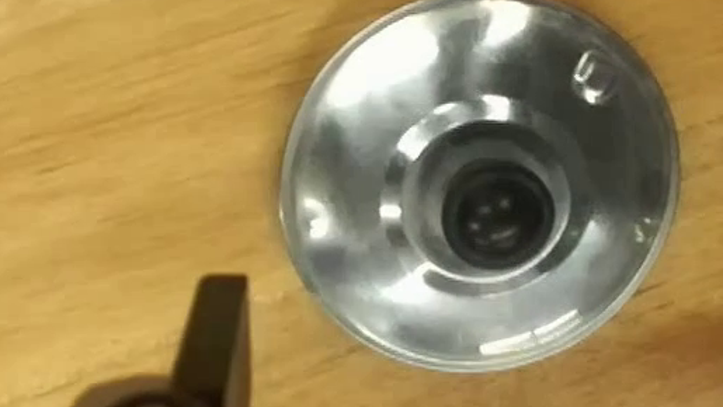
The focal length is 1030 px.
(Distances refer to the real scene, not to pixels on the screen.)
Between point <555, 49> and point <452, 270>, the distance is 5.5 cm.
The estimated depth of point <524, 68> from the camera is 23.2 cm.
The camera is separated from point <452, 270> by 23.8 cm.
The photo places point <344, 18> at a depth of 23.9 cm.
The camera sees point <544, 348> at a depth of 25.8 cm.
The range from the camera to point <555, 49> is 23.3 cm.
